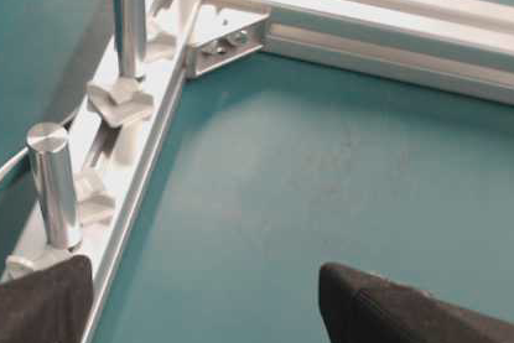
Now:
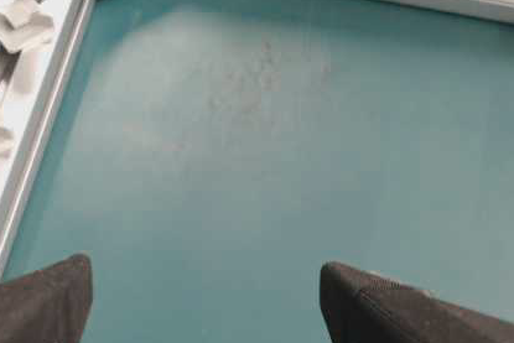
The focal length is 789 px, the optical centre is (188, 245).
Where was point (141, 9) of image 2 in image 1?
[228, 92]
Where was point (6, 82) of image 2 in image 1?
[107, 154]
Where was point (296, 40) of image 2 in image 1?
[374, 126]
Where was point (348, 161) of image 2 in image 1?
[426, 242]
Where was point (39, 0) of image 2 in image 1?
[139, 80]
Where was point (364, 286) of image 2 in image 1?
on the gripper
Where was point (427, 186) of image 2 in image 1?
[503, 270]
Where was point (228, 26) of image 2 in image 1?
[309, 111]
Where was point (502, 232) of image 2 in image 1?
out of view
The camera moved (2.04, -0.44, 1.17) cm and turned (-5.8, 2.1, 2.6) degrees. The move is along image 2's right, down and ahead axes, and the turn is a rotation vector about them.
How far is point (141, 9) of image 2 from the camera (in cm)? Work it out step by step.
Same point in image 1: (228, 92)
Lens distortion: small
With the camera's turn undone = (228, 92) rotated by (5.8, -2.1, -2.6) degrees = (191, 6)
Parallax in x = 191 − 141 = 50 px
Pixels from centre = 191 − 188 = 3 px
Depth = (focal length × move right − pixels from centre × move ahead) ÷ parallax = (789 × 2.04 − 3 × 1.17) ÷ 50 = (1609.56 − 3.51) ÷ 50 = 1606.05 ÷ 50 = 32.1 cm
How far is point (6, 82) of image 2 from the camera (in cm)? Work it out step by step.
Same point in image 1: (107, 154)
Lens distortion: small
With the camera's turn undone = (107, 154) rotated by (5.8, -2.1, -2.6) degrees = (70, 76)
Parallax in x = 70 − 6 = 64 px
Pixels from centre = 70 − 188 = -118 px
Depth = (focal length × move right − pixels from centre × move ahead) ÷ parallax = (789 × 2.04 − (-118) × 1.17) ÷ 64 = (1609.56 − (-138.06)) ÷ 64 = 1747.62 ÷ 64 = 27.3 cm
